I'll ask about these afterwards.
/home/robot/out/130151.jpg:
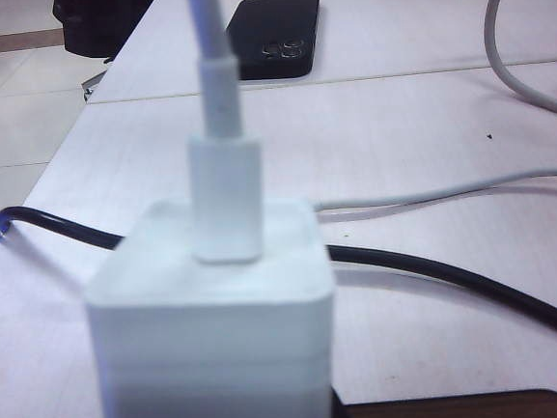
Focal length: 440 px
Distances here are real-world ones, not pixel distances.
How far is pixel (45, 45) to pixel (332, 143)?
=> 2.802 m
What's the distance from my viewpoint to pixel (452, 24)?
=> 0.391 m
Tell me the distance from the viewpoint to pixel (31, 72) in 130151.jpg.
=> 2.284 m
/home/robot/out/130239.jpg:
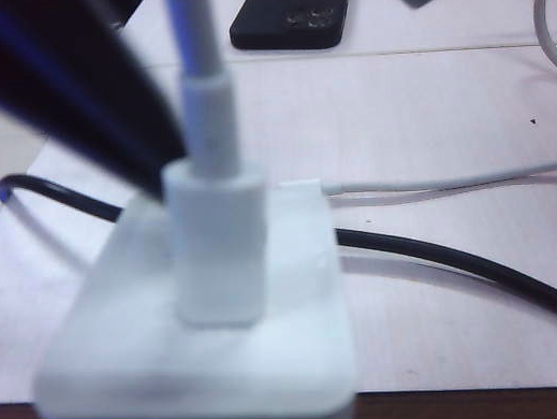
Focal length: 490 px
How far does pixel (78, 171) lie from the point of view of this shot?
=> 0.277 m
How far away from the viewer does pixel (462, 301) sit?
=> 0.192 m
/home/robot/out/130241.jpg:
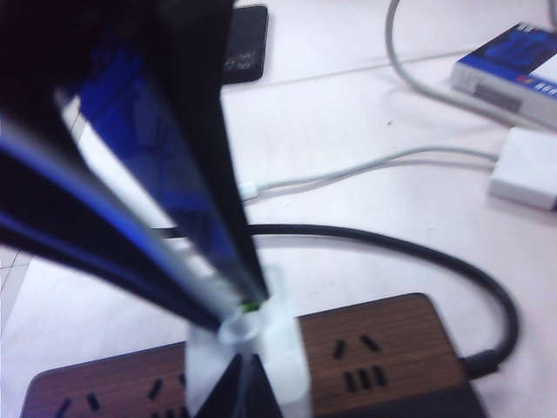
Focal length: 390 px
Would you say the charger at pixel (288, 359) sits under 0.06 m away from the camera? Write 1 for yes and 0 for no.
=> 0
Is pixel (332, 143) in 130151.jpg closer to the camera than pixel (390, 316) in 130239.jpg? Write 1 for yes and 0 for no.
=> 0
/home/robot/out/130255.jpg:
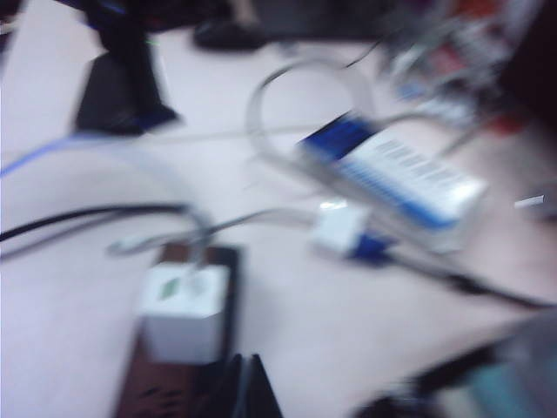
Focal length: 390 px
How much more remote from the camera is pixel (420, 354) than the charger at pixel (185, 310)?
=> 0.106 m
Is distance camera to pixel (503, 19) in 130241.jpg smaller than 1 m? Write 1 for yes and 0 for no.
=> 1
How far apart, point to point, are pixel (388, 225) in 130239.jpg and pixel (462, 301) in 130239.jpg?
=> 0.050 m
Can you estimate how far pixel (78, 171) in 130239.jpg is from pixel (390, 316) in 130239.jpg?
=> 0.190 m
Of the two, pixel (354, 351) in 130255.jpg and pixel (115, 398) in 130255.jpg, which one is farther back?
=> pixel (354, 351) in 130255.jpg
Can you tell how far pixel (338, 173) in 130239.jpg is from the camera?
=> 0.254 m
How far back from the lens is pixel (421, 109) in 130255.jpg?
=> 0.576 m
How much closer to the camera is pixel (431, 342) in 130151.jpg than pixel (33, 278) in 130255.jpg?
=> 0.168 m
